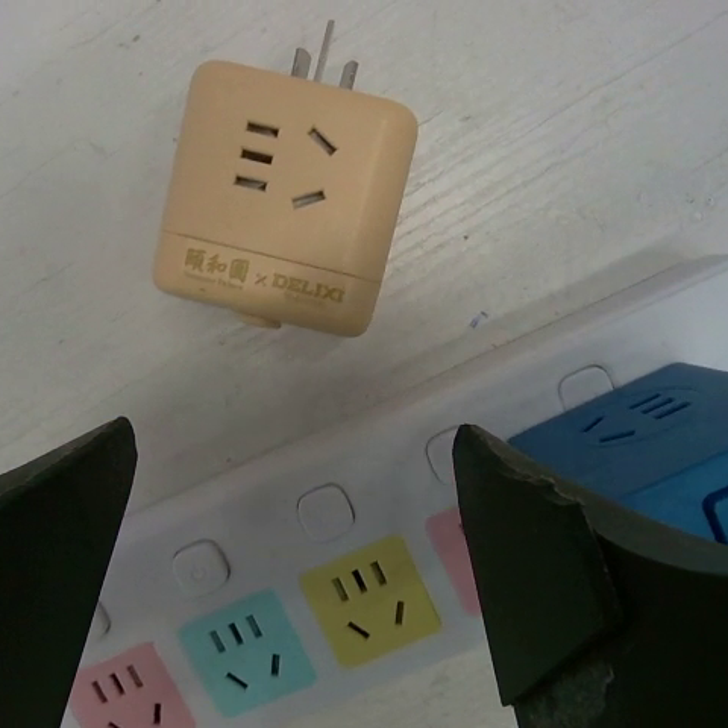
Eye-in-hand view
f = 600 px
<question>Let me know the depth of the white power strip at [707, 311]. A rough figure will do. Don't use digits.</question>
<answer>seventeen centimetres</answer>
<question>What's the spacing between the jaw tips and the tan cube plug at [290, 163]? A rough figure will do. Don't use digits.</question>
<answer>seven centimetres</answer>
<question>How far apart sideways are the gripper tips and the white power strip at [707, 311], and in what direction? A rough figure will do. Don't use digits.</question>
<answer>right twelve centimetres</answer>
